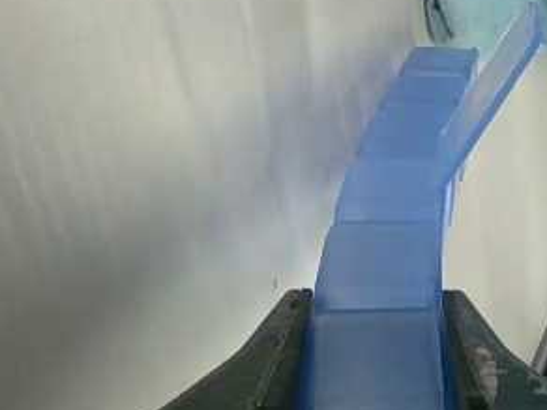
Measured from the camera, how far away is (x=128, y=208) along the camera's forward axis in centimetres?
14.0

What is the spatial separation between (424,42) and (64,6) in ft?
0.55

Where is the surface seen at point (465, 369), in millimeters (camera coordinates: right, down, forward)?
(26, 22, 97)

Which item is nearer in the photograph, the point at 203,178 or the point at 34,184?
the point at 34,184

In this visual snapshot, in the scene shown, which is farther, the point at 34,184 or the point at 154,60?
the point at 154,60

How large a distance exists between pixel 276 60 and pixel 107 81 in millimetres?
57

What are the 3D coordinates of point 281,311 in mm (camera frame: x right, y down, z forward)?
(2, 19, 129)

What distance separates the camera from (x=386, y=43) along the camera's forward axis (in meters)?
0.24

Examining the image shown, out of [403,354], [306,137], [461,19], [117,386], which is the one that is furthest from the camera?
[461,19]

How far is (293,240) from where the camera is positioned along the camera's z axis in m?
0.19

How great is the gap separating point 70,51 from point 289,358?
64 millimetres

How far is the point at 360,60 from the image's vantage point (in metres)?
0.22

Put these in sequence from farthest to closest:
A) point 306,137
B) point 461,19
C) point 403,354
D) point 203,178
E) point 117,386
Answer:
1. point 461,19
2. point 306,137
3. point 203,178
4. point 117,386
5. point 403,354

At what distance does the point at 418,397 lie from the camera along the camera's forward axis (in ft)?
0.35

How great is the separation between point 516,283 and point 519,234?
27 millimetres

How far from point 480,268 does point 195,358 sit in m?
0.20

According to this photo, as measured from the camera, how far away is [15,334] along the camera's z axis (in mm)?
120

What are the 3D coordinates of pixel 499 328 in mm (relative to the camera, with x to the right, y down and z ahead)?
(114, 63, 359)

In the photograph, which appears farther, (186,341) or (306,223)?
(306,223)

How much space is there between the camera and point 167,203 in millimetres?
149

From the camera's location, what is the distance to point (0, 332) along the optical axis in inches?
4.64

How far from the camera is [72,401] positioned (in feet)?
0.42

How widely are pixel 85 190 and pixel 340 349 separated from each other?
5.2cm
